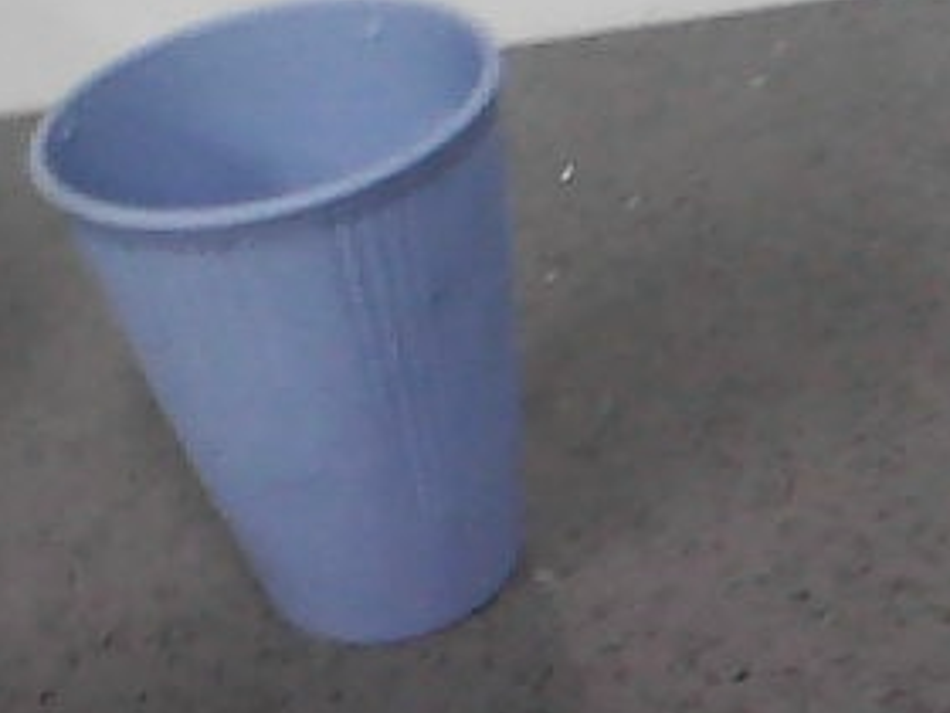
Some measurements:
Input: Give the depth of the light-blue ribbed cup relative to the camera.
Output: 273 mm
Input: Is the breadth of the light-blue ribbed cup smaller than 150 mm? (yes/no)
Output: yes
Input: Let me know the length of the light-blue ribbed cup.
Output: 120 mm
